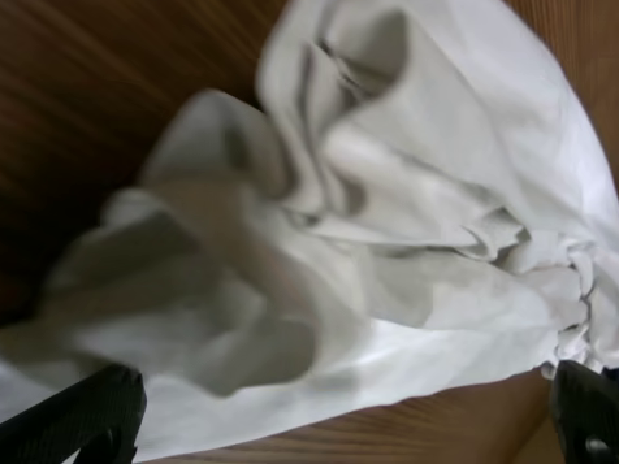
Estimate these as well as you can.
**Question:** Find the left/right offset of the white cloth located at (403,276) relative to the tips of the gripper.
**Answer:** 0.018 metres right

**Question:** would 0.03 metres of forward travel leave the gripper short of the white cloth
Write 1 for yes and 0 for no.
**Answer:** 1

